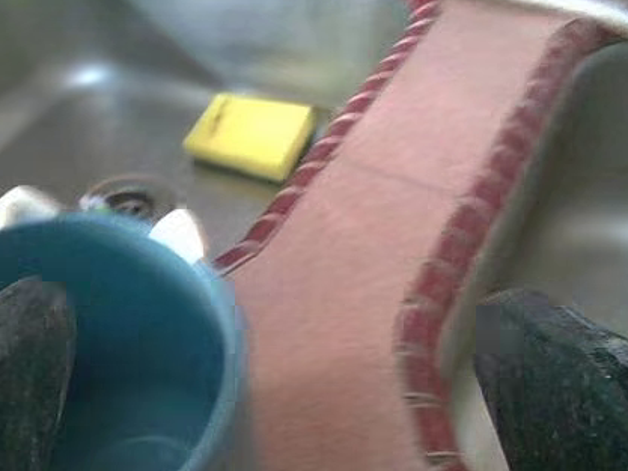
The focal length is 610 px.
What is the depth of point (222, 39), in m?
0.526
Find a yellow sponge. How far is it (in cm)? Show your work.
Pixel: (250, 134)
Endpoints: (199, 119), (301, 146)
Apparent span = sqrt((301 - 199)**2 + (146 - 119)**2) = 106 px
Physical span ~ 9.6 cm
Distance from the camera = focal length * physical span / apparent span = 610 * 9.6 / 106 = 55.2 cm
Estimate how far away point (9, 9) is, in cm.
55.7
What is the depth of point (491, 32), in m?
0.340
